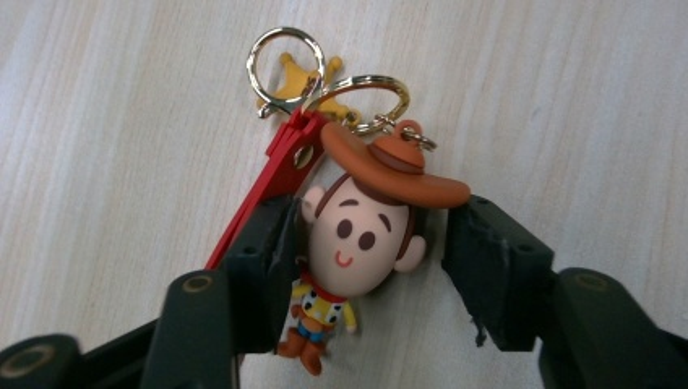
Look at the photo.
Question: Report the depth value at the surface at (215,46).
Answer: 116 millimetres

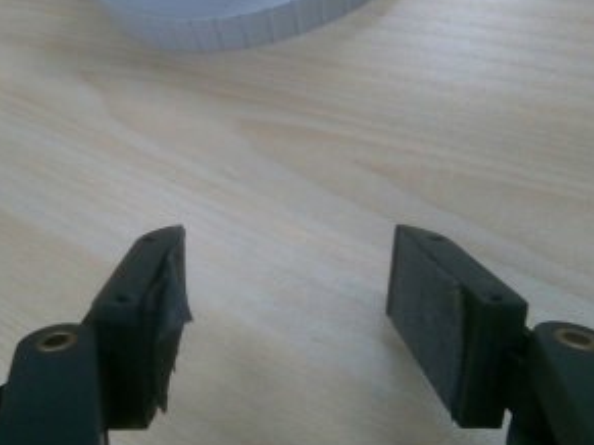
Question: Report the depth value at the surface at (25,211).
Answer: 156 millimetres

